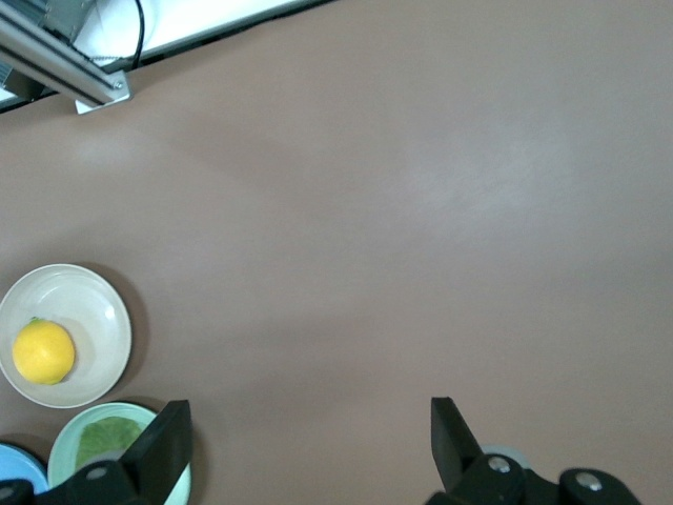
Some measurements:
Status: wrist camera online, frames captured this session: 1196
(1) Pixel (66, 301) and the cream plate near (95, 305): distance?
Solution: 43 mm.
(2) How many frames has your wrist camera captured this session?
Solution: My wrist camera has captured 1196 frames this session.
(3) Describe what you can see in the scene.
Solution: Your two dark gripper fingers reach in from the bottom edge over a plain, brownish surface that is mostly empty. On the left are a pale plate with a lemon on it, a light green dish holding something leafy and green, and part of a blue dish. A metal bar and a black cable show in the upper left corner, next to a bright white area.
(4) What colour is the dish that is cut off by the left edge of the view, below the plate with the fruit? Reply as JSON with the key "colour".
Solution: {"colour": "blue"}
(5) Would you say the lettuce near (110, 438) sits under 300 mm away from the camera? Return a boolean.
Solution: False
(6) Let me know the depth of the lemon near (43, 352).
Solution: 525 mm.
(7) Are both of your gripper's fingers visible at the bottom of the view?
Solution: Yes, both are visible.
